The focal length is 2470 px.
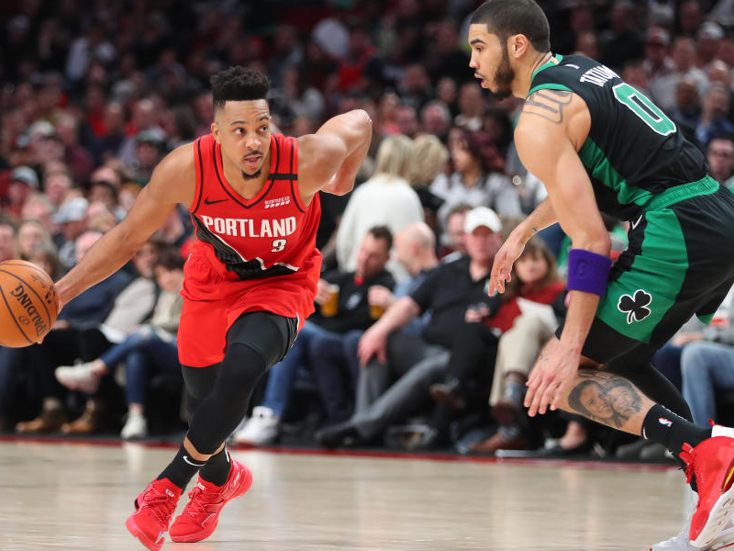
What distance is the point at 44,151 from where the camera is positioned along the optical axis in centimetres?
2761

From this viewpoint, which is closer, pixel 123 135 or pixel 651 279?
pixel 651 279

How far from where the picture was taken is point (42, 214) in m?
23.3

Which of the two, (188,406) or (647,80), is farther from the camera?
(647,80)

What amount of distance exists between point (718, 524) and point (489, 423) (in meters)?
9.64

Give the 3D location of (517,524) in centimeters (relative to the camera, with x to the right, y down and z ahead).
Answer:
(59, 98, 969)

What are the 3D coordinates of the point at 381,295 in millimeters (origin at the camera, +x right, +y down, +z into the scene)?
(103, 143, 17969)

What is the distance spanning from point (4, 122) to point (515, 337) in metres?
15.8

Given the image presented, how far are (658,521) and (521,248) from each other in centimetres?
174

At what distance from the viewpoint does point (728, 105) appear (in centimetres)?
2038

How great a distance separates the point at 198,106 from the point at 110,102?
3.37m

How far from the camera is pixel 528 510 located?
10.7 metres

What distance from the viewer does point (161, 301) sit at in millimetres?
19618

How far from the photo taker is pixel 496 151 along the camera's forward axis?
67.1 ft

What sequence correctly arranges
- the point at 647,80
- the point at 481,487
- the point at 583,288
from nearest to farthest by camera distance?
the point at 583,288 < the point at 481,487 < the point at 647,80

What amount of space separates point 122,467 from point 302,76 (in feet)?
48.5

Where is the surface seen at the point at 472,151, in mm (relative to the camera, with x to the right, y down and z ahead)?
(833, -979, 19605)

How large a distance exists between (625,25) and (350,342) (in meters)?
8.12

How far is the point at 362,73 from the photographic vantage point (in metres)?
28.2

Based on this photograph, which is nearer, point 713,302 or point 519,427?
point 713,302

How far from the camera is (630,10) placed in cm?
2495

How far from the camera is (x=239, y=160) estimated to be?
28.5 ft

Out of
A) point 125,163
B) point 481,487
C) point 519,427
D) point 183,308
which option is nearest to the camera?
point 183,308
